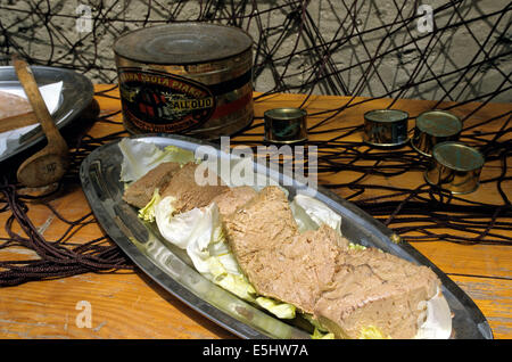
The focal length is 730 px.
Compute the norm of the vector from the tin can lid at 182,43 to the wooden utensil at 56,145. About 24.6cm
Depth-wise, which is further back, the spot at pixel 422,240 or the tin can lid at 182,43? The tin can lid at 182,43
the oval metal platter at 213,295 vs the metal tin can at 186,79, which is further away The metal tin can
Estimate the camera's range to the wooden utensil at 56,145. About 95.4cm
